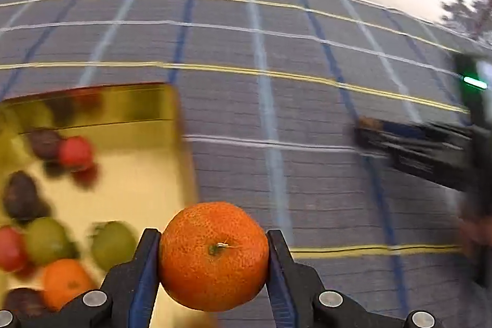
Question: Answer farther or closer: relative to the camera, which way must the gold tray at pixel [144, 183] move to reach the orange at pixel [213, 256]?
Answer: closer

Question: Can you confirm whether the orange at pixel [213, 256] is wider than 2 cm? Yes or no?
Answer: yes

